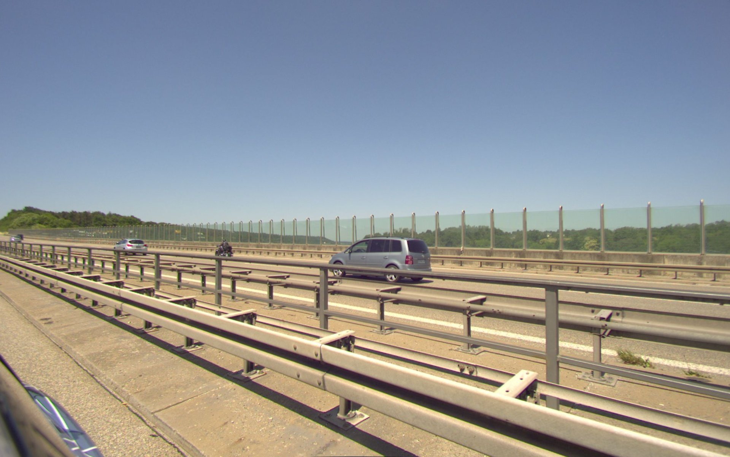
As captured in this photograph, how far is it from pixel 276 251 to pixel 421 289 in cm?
2674

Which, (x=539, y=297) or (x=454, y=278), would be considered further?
(x=454, y=278)

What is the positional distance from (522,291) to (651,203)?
38.3 ft

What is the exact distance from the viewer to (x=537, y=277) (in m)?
19.0

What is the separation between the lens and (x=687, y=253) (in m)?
17.8

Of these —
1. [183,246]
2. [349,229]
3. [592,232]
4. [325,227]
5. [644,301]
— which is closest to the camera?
[644,301]

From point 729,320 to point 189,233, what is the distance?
55.5 m

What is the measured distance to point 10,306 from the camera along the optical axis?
7892mm

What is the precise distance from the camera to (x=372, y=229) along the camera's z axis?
30677 millimetres

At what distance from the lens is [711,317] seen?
26.0 ft

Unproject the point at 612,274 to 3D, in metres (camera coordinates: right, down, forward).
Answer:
(13.05, 2.34, 19.55)

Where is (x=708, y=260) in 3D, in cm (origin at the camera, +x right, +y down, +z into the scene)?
(1584, 148, 1723)

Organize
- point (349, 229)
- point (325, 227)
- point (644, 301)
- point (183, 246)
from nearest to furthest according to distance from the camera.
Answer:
point (644, 301), point (349, 229), point (325, 227), point (183, 246)

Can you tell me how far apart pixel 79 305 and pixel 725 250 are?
943 inches

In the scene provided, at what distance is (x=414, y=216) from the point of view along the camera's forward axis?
28.2 meters

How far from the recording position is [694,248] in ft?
58.0

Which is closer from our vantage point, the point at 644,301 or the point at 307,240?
the point at 644,301

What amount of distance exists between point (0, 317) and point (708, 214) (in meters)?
24.9

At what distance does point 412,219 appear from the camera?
2813 cm

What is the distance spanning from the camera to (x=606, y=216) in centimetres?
2002

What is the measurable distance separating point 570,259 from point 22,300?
22835 millimetres

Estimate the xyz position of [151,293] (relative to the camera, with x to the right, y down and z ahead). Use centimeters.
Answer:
(-495, 153, 901)

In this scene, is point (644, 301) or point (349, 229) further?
point (349, 229)
